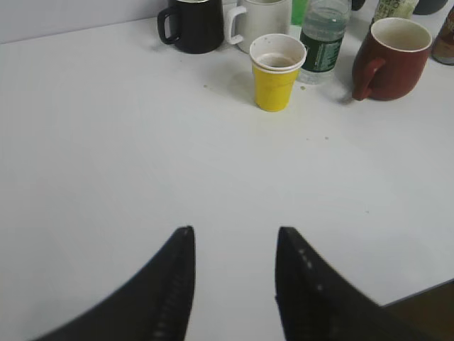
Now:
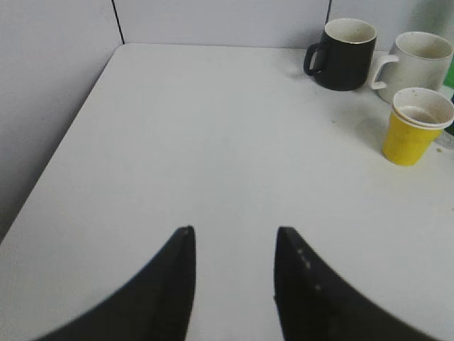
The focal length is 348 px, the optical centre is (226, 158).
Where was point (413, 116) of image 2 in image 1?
[272, 62]
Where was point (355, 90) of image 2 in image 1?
[217, 49]
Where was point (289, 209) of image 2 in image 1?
[185, 187]
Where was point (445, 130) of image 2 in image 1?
[302, 68]
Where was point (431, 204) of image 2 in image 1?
[308, 140]
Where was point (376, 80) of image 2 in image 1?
[232, 35]
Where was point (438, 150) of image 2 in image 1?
[302, 87]
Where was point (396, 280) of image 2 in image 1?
[295, 218]
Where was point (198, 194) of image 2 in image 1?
[85, 204]
